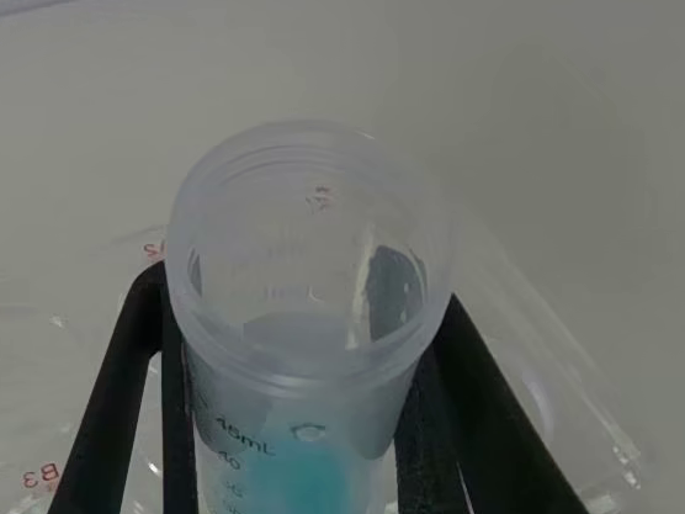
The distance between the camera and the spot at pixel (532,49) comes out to 35 cm.
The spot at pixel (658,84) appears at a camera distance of 35 cm.
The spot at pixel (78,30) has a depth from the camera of 30 cm.
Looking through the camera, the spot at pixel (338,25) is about 33 cm away.
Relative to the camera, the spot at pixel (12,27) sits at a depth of 30 cm.
